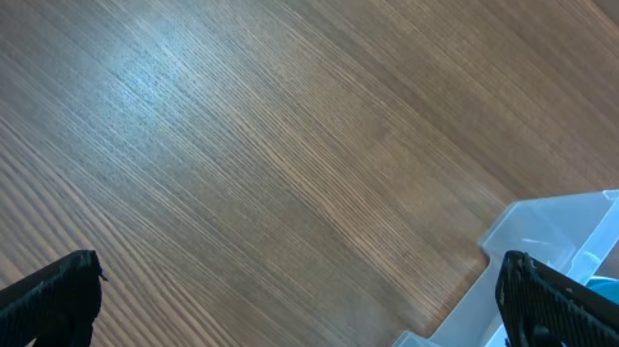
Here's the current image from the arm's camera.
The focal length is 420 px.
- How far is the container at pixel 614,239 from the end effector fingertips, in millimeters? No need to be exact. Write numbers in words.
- Two hundred fifty-six millimetres
